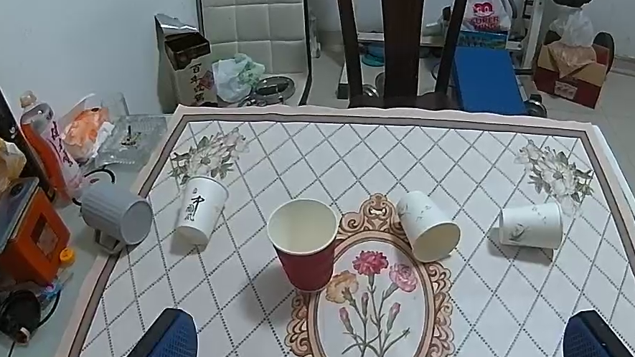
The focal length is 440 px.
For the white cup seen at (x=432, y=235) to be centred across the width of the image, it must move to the left.
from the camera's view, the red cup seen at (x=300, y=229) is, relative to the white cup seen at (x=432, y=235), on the left.
